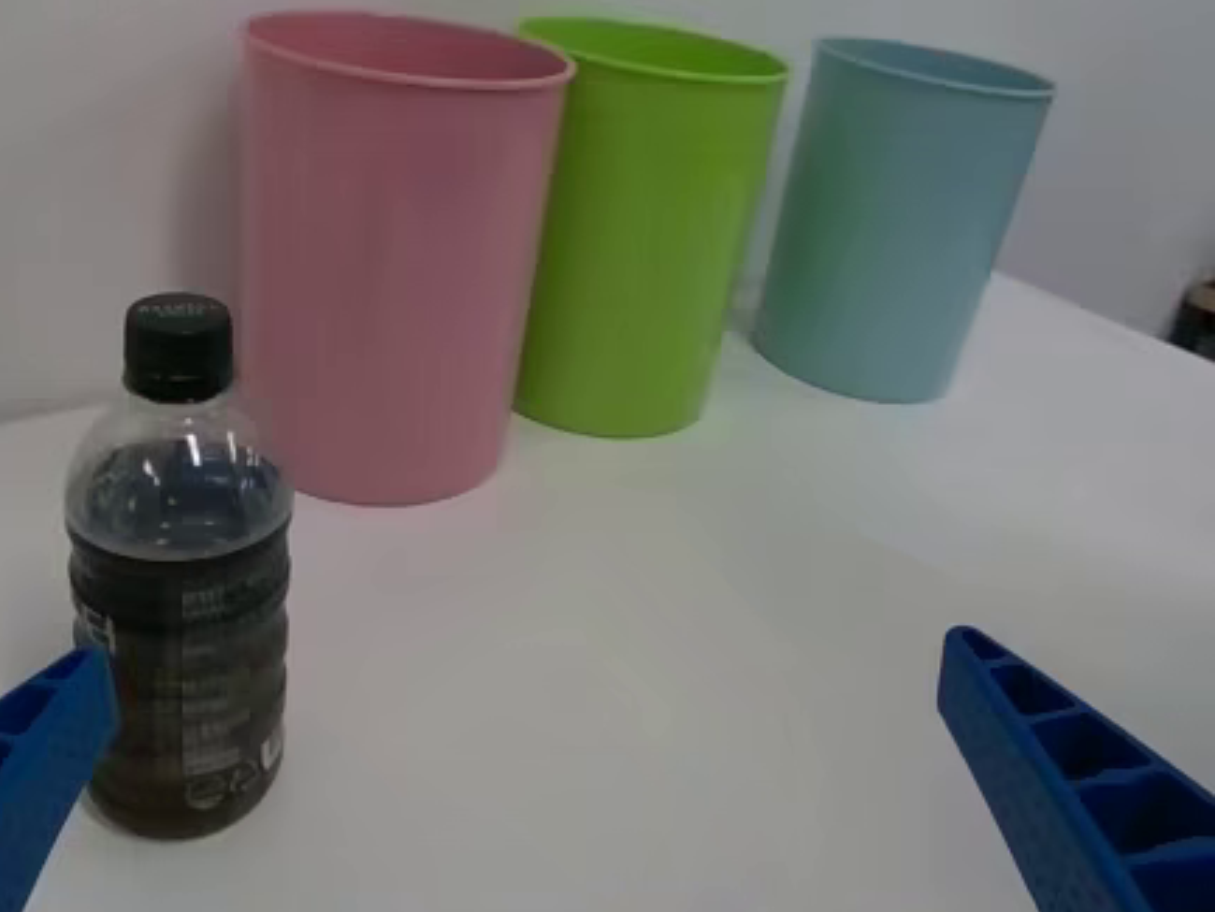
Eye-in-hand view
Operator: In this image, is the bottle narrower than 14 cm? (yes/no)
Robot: yes
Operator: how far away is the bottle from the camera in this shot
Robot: ~32.4 cm
